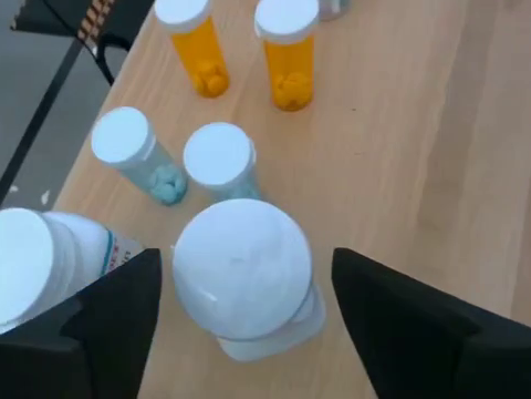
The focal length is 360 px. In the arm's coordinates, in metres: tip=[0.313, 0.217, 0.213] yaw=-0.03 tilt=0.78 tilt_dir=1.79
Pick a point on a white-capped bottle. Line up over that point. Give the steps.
White-capped bottle: pixel (243, 278)
Spot straight below the gripper: (246, 265)
Offset right in the picture ≈ 0.002 m
Offset up in the picture ≈ -0.007 m
Picture right, in the arm's axes = (cos(yaw), sin(yaw)) = (cos(-0.03), sin(-0.03)) = (1.000, -0.030)
Picture up, in the arm's axes = (-sin(yaw), cos(yaw)) = (0.030, 1.000)
Move = offset right * picture right + offset up * picture up = 0.002 * (1.000, -0.030) + (-0.007) * (0.030, 1.000) = (0.002, -0.007) m
Goal = tip + move = (0.313, 0.217) + (0.002, -0.007) = (0.315, 0.210) m
Length of the move = sqrt(0.002^2 + (-0.007)^2) = 0.007 m
Lined up before moving (within 0.02 m)? 0.007 < 0.02, so yes
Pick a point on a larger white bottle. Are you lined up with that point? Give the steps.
Larger white bottle: pixel (23, 266)
Spot straight below the gripper: (246, 265)
Offset right in the picture ≈ -0.069 m
Offset up in the picture ≈ 0.001 m
Picture right, in the arm's axes = (cos(yaw), sin(yaw)) = (cos(-0.03), sin(-0.03)) = (1.000, -0.030)
Picture up, in the arm's axes = (-sin(yaw), cos(yaw)) = (0.030, 1.000)
Move = offset right * picture right + offset up * picture up = -0.069 * (1.000, -0.030) + 0.001 * (0.030, 1.000) = (-0.069, 0.003) m
Goal = tip + move = (0.313, 0.217) + (-0.069, 0.003) = (0.244, 0.220) m
Length of the move = sqrt((-0.069)^2 + 0.003^2) = 0.069 m
Lined up (within 0.02 m)? 0.069 >= 0.02, so no
